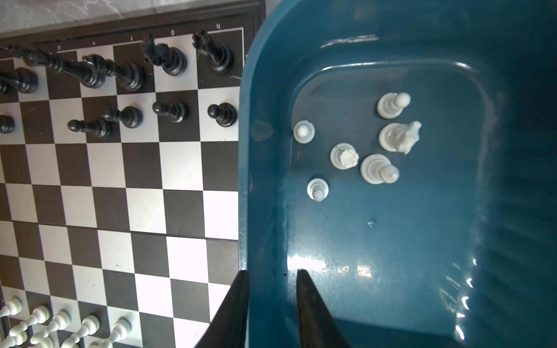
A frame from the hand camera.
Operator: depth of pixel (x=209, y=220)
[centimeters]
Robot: 15.4 centimeters
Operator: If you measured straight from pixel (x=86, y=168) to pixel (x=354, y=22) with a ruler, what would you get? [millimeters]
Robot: 227 millimeters
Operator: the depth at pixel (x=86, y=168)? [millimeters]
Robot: 171 millimeters
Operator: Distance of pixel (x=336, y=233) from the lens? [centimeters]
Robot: 15.3 centimeters
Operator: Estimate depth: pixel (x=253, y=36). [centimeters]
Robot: 13.2 centimeters
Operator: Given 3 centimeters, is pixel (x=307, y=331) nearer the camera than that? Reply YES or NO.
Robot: NO
